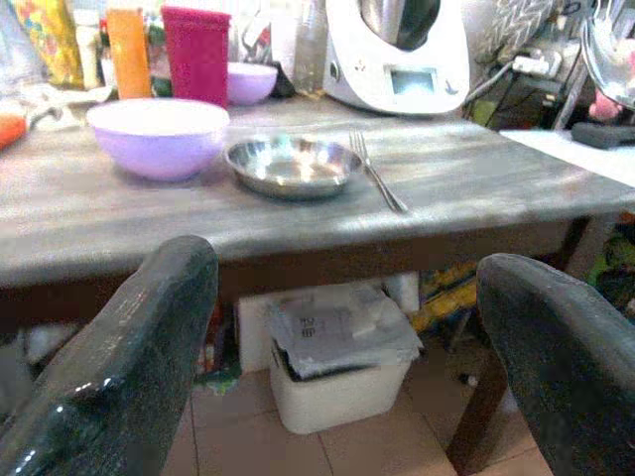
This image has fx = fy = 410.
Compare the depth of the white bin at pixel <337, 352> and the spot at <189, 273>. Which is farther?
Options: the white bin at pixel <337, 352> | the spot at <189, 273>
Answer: the white bin at pixel <337, 352>
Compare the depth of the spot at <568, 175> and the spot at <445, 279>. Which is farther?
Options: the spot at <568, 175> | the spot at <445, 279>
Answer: the spot at <445, 279>
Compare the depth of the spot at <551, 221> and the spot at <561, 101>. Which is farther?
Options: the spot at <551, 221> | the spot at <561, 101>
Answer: the spot at <561, 101>
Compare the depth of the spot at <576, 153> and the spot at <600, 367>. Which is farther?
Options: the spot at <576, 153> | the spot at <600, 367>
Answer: the spot at <576, 153>
